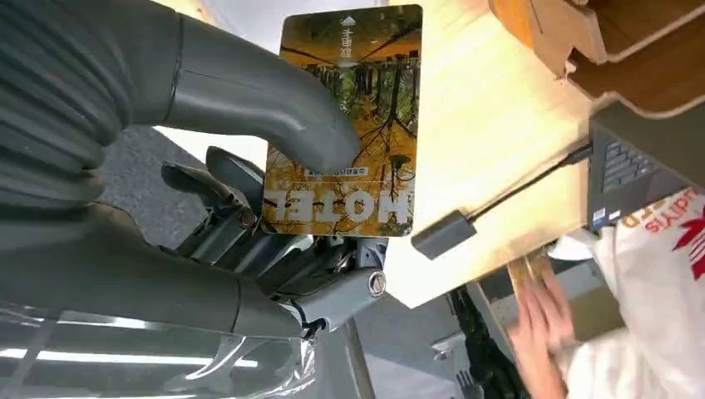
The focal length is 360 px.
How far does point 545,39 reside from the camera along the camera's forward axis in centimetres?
18.5

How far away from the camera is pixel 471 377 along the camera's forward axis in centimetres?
186.4

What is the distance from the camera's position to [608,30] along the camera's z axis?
0.168 metres

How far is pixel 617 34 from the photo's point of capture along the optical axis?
0.534 ft

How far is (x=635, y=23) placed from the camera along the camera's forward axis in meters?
0.161

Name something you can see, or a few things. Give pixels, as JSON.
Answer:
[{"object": "hotel card", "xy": [379, 133]}]

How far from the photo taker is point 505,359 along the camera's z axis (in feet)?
6.351

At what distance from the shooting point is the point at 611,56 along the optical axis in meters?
0.157
